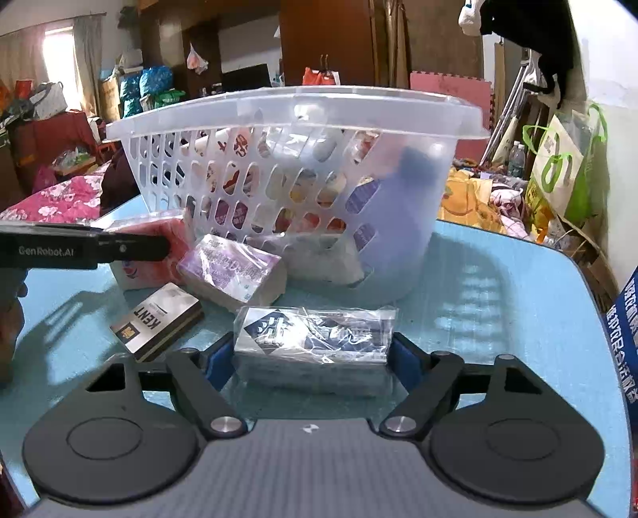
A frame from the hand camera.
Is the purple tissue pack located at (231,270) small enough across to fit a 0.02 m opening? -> Nope
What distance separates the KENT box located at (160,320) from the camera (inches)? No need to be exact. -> The depth is 6 in.
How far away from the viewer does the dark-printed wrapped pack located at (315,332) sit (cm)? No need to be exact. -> Roughly 12 cm.
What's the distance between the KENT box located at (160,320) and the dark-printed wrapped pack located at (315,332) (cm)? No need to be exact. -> Close to 11 cm.
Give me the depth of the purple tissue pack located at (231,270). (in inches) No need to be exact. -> Somewhere near 7 in.
